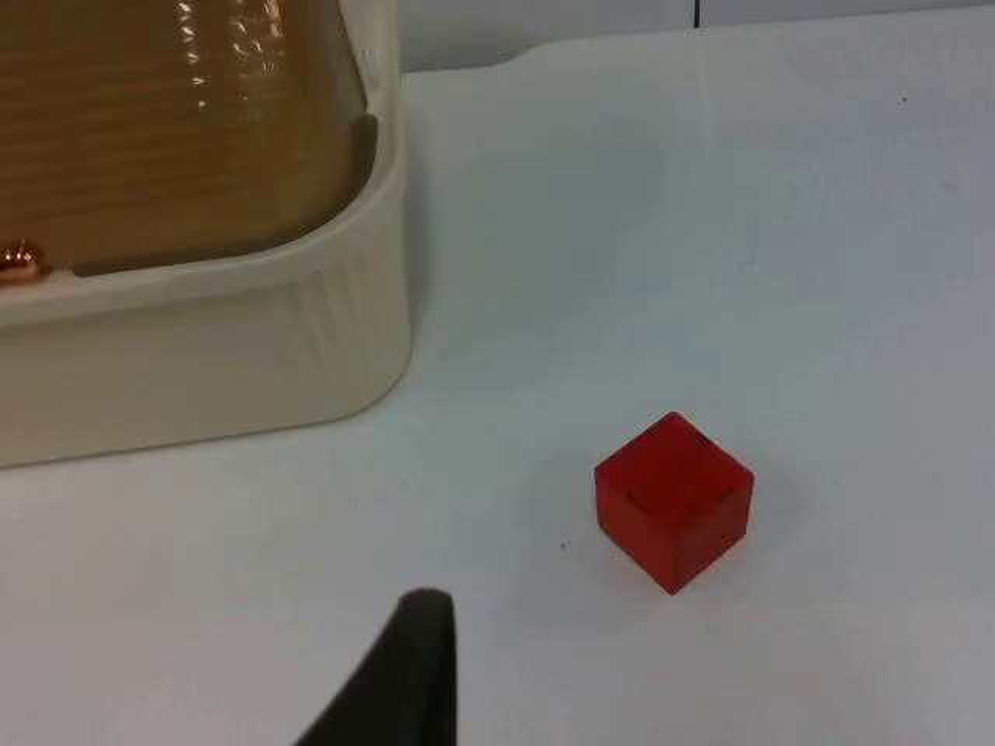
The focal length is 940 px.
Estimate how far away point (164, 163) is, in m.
0.386
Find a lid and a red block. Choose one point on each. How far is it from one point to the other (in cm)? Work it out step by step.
Lid: pixel (154, 123), depth ~ 38.3 cm
Red block: pixel (673, 499), depth ~ 40.0 cm
Gap across the image ~ 26.2 cm
Depth gap = 40.0 - 38.3 = 1.7 cm
Straight-line distance = sqrt(gap across the image**2 + depth gap**2) = sqrt(26.2**2 + 1.7**2) = 26.3 cm
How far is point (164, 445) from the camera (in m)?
0.505
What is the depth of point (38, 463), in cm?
51.2
